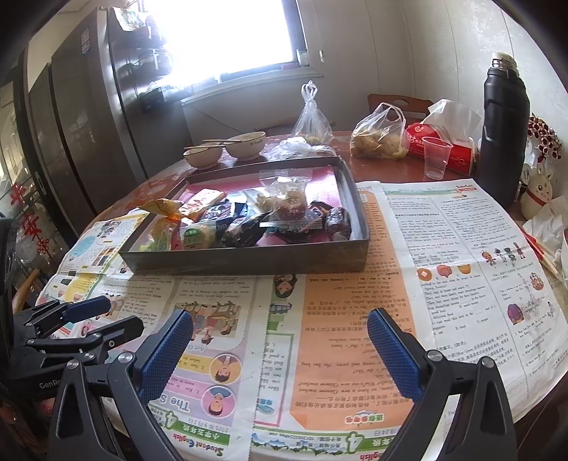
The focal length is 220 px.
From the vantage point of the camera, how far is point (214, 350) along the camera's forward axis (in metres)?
0.164

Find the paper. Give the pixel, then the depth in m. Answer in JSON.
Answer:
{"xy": [355, 318], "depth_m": 0.168}

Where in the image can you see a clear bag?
(288,198)

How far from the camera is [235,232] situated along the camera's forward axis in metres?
0.203

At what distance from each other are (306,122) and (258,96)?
2.883 feet

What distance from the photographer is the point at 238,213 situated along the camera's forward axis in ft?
0.833

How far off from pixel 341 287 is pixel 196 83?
1.526 meters

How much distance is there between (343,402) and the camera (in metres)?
0.118

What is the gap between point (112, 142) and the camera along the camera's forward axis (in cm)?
66.6

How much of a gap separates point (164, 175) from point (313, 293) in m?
0.642

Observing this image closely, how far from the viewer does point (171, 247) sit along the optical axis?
0.798 feet

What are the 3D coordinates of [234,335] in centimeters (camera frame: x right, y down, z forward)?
(-4.1, 7.4, 17.4)

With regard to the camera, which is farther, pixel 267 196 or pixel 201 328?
pixel 267 196

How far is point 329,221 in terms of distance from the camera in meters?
0.215

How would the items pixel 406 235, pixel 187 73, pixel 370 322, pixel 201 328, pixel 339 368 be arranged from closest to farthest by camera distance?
pixel 370 322 < pixel 339 368 < pixel 201 328 < pixel 406 235 < pixel 187 73

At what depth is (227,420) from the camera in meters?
0.116

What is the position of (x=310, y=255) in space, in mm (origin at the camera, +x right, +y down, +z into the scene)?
(26, 6, 195)

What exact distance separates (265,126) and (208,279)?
4.161ft

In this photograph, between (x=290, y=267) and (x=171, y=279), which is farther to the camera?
(x=171, y=279)
